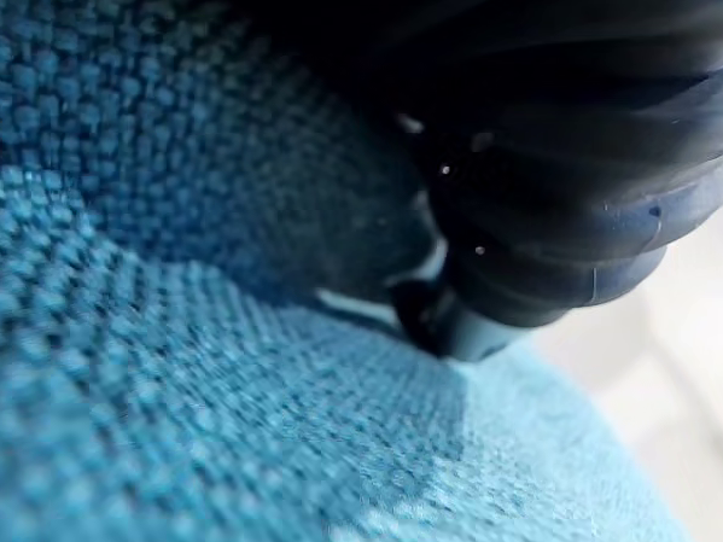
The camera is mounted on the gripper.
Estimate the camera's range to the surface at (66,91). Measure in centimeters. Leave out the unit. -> 6.4
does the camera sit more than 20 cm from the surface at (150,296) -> no
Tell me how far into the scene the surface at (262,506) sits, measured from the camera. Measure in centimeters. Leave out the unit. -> 4.6
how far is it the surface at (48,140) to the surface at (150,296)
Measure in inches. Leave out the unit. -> 1.2
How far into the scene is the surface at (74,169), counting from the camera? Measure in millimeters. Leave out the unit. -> 66
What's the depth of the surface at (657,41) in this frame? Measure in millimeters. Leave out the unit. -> 54
